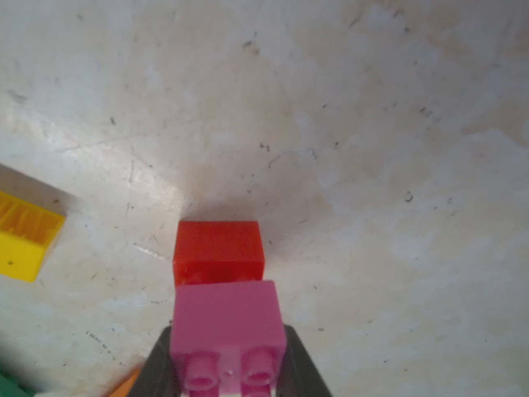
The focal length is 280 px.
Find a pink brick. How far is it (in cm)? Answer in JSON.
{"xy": [225, 319], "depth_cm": 7.9}
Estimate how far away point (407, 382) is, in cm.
20.0
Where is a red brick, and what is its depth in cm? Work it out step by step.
Pixel: (217, 249)
Edges: (173, 254), (262, 247)
Span in the image = √((262 - 173)² + (254 - 247)²) = 89 px
True span ≈ 3.2 cm
Distance = focal length × true span / span in the image = 280 × 3.2 / 89 = 10.1 cm
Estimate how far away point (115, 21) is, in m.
0.075
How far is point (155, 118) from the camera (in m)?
0.090
